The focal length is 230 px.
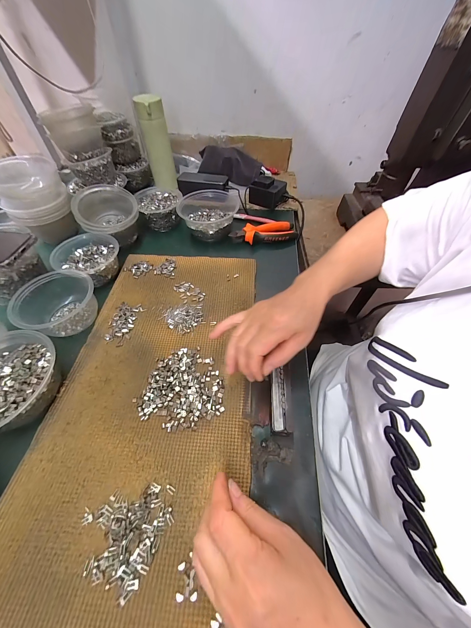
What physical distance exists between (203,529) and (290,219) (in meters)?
0.614

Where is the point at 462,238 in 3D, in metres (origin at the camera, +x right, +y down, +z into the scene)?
(0.222, -0.074, 0.221)

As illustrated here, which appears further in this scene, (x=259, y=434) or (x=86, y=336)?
(x=86, y=336)

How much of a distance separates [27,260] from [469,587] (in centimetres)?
66.3

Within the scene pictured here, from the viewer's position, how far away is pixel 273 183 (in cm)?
55.7

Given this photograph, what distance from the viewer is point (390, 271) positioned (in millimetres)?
322

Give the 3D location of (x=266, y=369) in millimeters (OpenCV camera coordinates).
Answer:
(36, 64, 260)

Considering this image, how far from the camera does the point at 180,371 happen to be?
0.320m

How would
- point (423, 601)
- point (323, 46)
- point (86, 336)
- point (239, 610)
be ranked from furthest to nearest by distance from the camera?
point (323, 46)
point (86, 336)
point (423, 601)
point (239, 610)

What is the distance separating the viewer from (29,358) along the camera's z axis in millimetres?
294

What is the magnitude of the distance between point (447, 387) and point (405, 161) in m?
0.412

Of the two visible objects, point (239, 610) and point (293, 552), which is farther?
point (293, 552)

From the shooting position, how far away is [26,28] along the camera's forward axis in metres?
0.554

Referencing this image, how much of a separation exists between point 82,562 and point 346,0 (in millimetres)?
818

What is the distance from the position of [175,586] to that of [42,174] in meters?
0.693

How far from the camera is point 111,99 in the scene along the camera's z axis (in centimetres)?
56.6

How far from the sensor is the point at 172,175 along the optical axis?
675mm

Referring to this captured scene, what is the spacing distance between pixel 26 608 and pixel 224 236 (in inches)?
21.68

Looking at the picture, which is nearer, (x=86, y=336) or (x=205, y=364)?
(x=205, y=364)

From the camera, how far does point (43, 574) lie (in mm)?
210

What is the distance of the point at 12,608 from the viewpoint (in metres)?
0.199

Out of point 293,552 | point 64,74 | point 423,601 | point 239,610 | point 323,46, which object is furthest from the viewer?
point 64,74

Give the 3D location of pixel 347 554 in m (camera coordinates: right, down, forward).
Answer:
(0.153, 0.329, 0.309)
